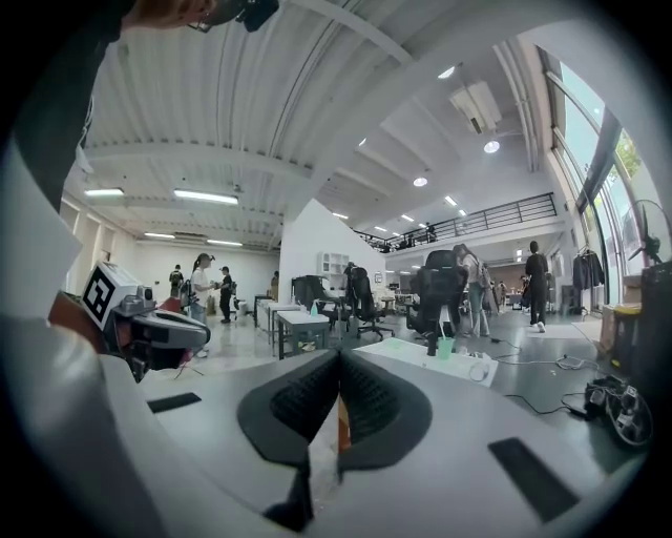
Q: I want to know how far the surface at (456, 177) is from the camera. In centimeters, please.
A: 516.9 cm
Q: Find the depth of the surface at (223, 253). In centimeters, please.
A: 492.9 cm
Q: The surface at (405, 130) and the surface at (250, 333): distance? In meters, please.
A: 7.575 m
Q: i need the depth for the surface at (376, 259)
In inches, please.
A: 245.7 in
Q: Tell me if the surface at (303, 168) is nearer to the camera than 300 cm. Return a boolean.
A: true
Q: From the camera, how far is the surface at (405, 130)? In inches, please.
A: 156.2 in
